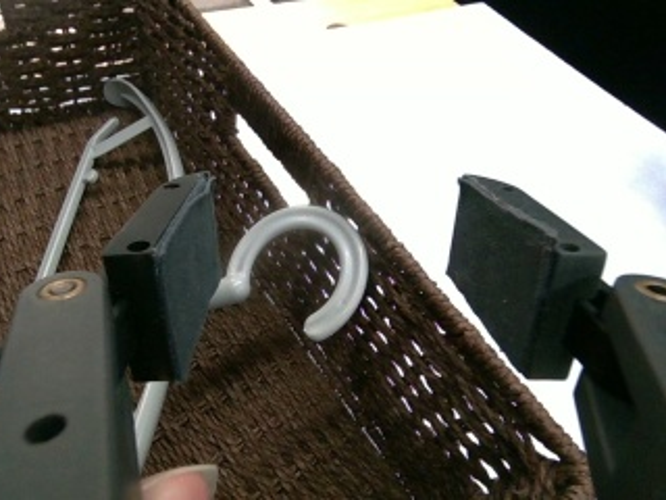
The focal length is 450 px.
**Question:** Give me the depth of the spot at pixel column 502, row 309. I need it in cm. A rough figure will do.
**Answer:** The spot at pixel column 502, row 309 sits about 10 cm away.

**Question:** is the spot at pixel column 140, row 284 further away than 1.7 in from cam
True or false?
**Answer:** True.

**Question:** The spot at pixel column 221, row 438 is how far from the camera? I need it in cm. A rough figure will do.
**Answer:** About 23 cm.

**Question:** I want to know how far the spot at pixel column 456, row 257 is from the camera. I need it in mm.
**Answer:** Estimated at 121 mm.

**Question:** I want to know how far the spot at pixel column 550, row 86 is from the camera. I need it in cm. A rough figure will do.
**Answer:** Roughly 57 cm.

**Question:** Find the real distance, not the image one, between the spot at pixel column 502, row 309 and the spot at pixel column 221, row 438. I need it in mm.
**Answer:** Straight line: 181 mm.

